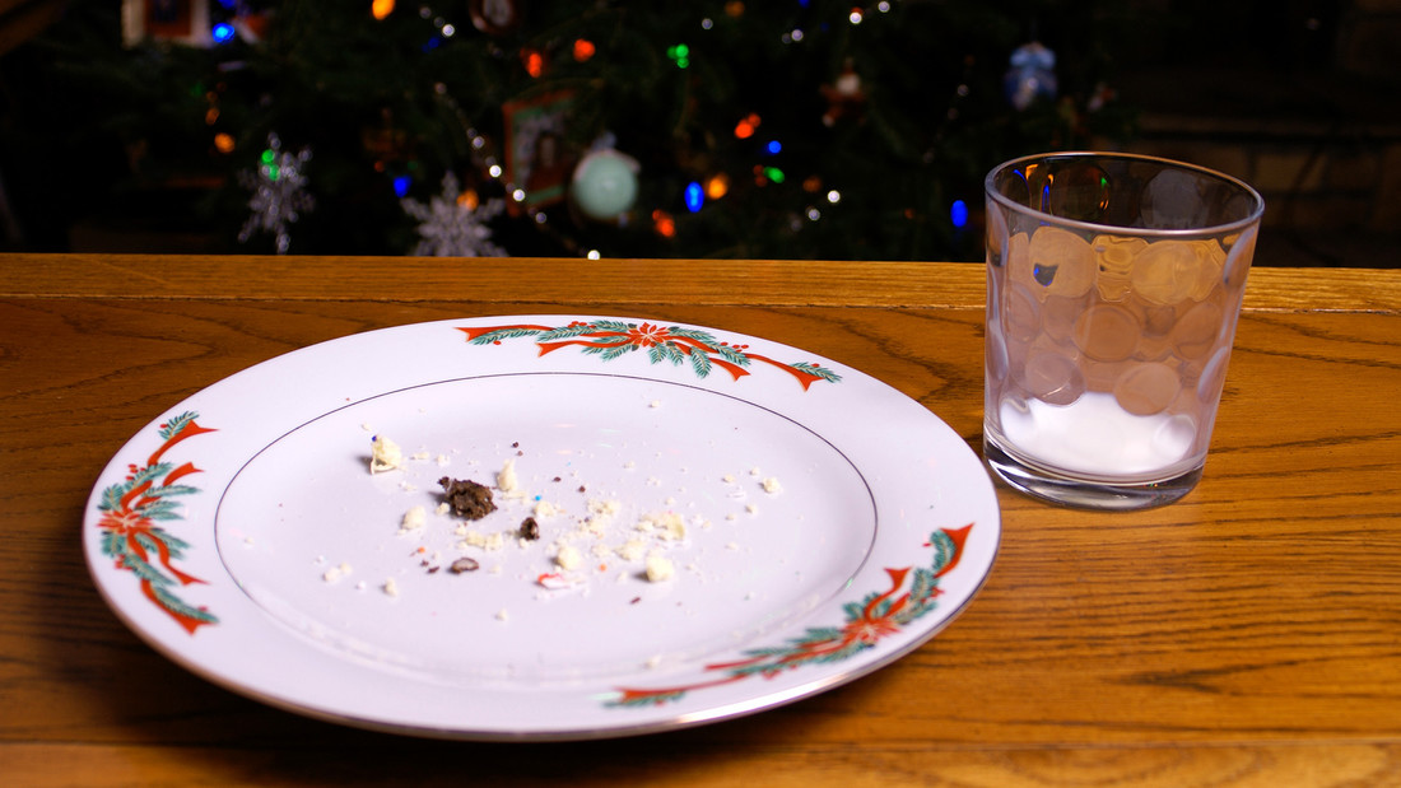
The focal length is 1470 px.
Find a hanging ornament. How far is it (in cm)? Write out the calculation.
Location: (277, 194)
Opposite edges: (278, 252), (280, 140)
Apparent size = √((280 - 278)² + (252 - 140)²) = 112 px
Real size ≈ 8.9 cm
Depth = focal length · real size / apparent size = 1470 · 8.9 / 112 = 116.8 cm
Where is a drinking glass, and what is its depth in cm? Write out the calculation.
Location: (1109, 323)
Opposite edges: (1084, 506), (1132, 155)
Apparent size = √((1132 - 1084)² + (506 - 155)²) = 354 px
Real size ≈ 10.5 cm
Depth = focal length · real size / apparent size = 1470 · 10.5 / 354 = 43.6 cm
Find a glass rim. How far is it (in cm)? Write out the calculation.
Location: (1117, 227)
Opposite edges: (982, 182), (1262, 208)
Apparent size = √((1262 - 982)² + (208 - 182)²) = 281 px
Real size ≈ 8.2 cm
Depth = focal length · real size / apparent size = 1470 · 8.2 / 281 = 42.9 cm
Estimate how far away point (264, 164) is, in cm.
116.9
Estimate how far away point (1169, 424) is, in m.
0.436
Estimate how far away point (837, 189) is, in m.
1.175
